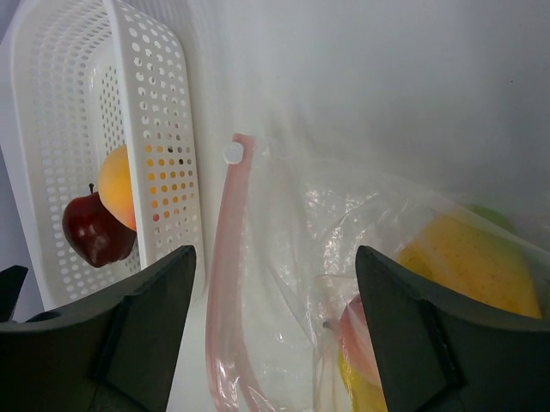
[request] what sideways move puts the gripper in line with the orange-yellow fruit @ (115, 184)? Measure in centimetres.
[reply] Left by 14 centimetres
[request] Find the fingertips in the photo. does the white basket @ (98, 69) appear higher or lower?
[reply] Higher
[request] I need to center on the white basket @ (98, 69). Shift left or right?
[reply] Left
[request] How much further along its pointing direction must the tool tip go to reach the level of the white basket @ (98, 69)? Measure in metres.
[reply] 0.32 metres
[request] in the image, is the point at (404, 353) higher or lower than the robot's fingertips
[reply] Lower
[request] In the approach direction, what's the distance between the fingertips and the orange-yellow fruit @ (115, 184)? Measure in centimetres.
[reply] 12 centimetres
